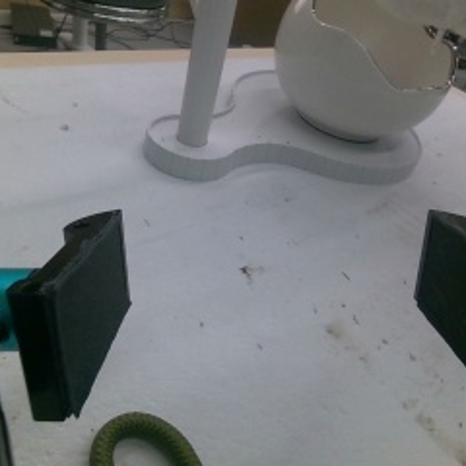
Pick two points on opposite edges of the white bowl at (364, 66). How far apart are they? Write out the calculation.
Real span ≈ 12.2 cm
Edges: (281, 31), (433, 108)
Apparent span = √((433 - 281)² + (108 - 31)²) = 170 px
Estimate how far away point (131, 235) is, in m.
0.21
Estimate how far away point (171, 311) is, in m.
0.18
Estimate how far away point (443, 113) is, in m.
0.49
